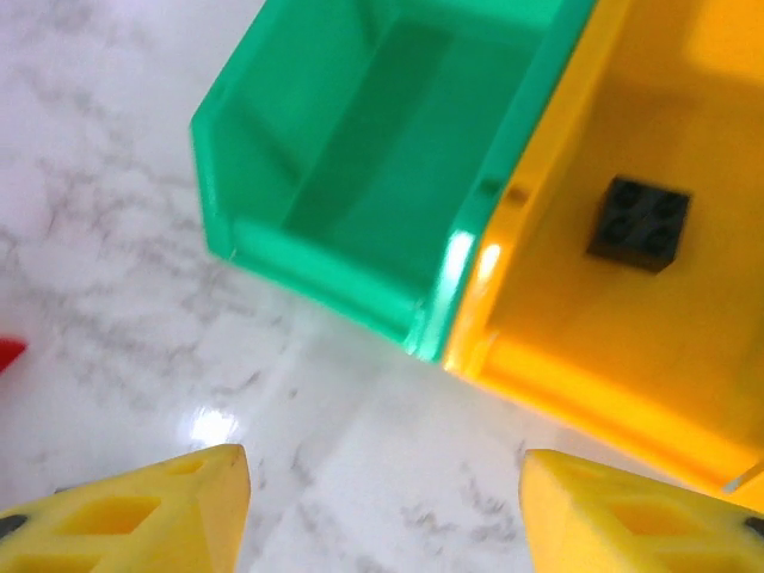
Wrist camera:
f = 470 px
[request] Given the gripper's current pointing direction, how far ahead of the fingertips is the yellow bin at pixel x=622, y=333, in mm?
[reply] 107
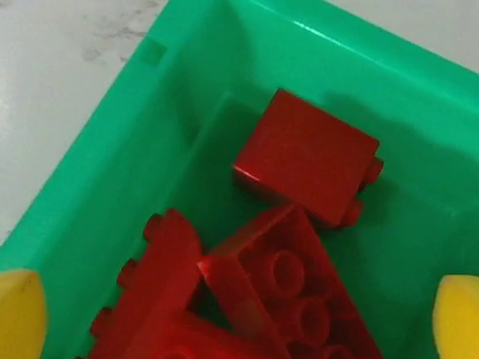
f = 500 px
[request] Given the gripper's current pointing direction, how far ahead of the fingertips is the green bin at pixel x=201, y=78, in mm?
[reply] 75
